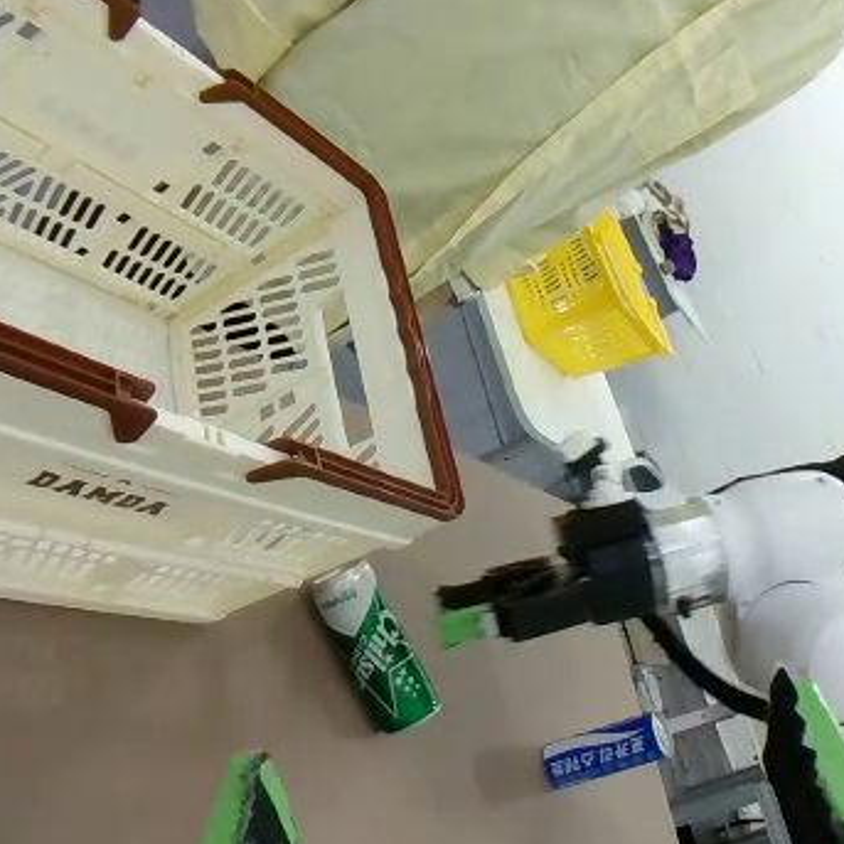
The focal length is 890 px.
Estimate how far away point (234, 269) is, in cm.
63.0
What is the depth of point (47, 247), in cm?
54.6
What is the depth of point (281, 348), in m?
0.60
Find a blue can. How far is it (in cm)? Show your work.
Location: (631, 744)
Endpoints: (547, 767), (665, 733)
Size in pixels = sqrt((665 - 547)^2 + (767 - 733)^2) = 123 px
Real size: about 12.8 cm
Depth = focal length * real size / size in pixels = 890 * 12.8 / 123 = 92.6 cm
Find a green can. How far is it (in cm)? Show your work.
Location: (397, 690)
Endpoints: (348, 660), (403, 633)
Size in pixels = sqrt((403 - 348)^2 + (660 - 633)^2) = 61 px
Real size: about 4.9 cm
Depth = focal length * real size / size in pixels = 890 * 4.9 / 61 = 71.5 cm
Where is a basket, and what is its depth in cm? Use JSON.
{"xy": [18, 276], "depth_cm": 53.4}
